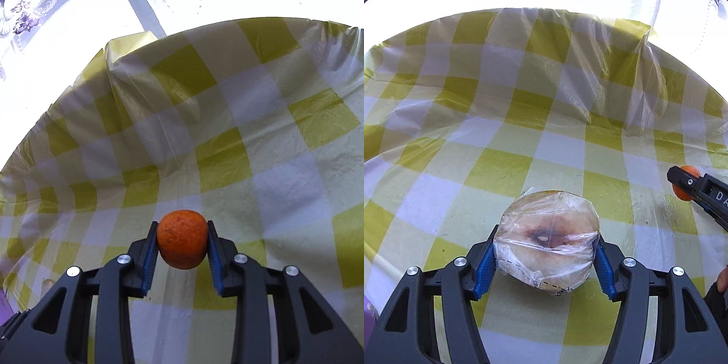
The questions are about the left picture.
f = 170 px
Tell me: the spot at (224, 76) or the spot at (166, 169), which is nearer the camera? The spot at (224, 76)
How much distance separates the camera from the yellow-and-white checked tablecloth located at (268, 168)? 137 mm
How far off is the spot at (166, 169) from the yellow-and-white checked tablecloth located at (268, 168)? 122 mm
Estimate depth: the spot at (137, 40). 155 mm
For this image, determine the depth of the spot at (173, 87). 172 mm
